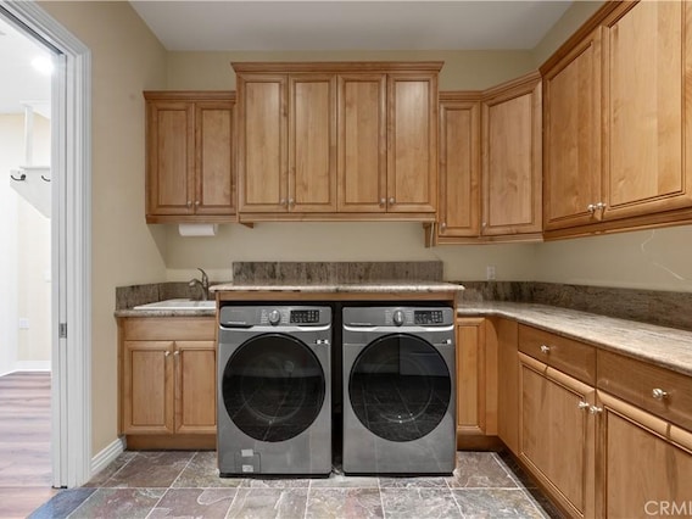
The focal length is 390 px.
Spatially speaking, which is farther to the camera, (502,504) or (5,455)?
(5,455)

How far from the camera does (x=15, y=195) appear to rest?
4.19m

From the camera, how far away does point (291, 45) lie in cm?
302

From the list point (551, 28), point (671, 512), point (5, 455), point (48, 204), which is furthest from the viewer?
point (48, 204)

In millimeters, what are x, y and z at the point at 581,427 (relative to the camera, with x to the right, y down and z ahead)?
(956, 680, 1602)

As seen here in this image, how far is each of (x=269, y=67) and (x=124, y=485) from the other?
2.62 meters

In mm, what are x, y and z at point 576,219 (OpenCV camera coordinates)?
(1224, -210, 2094)

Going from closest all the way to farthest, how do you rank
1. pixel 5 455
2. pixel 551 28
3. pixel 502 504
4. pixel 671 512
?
pixel 671 512
pixel 502 504
pixel 5 455
pixel 551 28

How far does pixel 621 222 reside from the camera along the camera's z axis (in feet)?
5.83

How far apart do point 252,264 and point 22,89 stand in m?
2.87

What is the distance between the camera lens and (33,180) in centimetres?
368

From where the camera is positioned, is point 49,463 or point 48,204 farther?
point 48,204

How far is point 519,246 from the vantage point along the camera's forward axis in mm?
3133

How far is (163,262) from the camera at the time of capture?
3079 millimetres

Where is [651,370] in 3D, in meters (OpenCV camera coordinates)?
(0.97, 0.35, 1.25)

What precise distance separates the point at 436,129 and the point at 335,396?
1.89 metres

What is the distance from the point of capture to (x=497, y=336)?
243 centimetres

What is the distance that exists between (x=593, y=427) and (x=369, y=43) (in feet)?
9.29

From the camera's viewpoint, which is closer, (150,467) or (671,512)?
(671,512)

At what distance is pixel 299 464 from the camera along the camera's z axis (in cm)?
217

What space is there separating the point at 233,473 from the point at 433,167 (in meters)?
2.23

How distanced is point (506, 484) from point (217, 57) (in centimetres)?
354

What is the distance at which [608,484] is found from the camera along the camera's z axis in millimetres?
1446
